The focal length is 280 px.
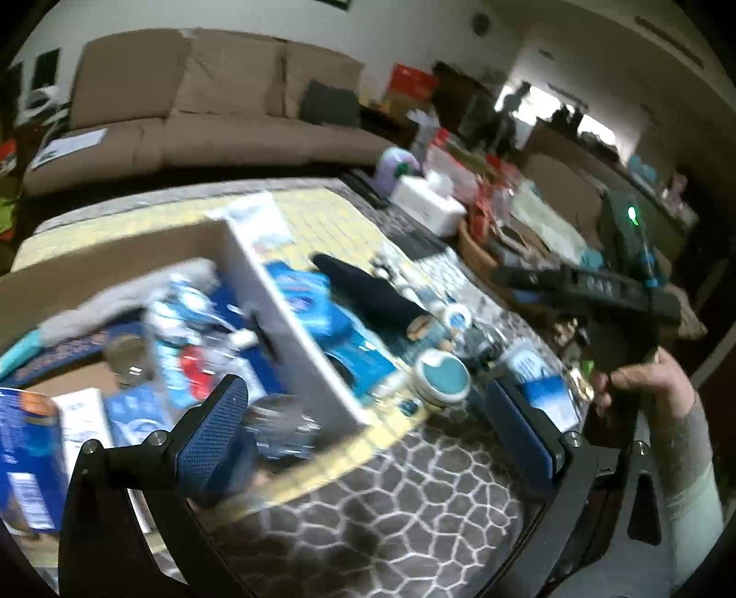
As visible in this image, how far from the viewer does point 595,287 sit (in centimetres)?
14.2

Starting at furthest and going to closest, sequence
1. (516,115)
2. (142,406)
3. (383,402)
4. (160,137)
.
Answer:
1. (516,115)
2. (160,137)
3. (383,402)
4. (142,406)

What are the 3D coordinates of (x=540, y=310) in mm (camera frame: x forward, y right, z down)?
(530, 378, 29)

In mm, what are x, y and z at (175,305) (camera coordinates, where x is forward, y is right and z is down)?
(214, -170, 8)

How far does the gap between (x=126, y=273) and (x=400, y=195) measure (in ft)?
2.027

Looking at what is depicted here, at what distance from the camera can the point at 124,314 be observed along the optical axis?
0.219 metres

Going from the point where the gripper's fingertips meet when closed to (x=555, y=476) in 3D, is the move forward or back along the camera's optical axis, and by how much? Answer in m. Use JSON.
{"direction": "back", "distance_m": 0.077}

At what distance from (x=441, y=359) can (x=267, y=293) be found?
0.235 metres

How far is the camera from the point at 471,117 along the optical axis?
2156 mm

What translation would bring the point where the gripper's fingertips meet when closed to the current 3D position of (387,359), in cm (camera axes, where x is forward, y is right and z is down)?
(16.1, 2.3, 3.1)

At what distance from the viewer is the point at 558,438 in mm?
63

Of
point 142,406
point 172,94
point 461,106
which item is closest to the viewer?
point 142,406

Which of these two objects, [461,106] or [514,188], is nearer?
[514,188]

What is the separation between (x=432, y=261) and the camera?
0.582m

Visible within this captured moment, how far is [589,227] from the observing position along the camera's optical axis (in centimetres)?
130.0

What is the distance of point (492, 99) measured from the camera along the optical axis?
2174 mm

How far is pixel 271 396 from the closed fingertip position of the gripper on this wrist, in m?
0.123

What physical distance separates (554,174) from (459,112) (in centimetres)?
113.5

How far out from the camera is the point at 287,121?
1.237 m

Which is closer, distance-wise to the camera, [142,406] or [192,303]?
[142,406]

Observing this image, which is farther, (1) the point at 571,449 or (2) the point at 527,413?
(2) the point at 527,413

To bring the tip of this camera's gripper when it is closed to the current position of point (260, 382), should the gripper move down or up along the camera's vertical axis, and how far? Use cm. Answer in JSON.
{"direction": "down", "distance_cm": 3.7}

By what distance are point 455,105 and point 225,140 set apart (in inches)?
81.53

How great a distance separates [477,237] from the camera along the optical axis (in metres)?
0.640

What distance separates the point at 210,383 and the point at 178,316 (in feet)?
0.214

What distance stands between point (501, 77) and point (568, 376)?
3694mm

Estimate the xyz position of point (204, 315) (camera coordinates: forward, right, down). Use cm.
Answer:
(22.8, -14.6, 1.7)
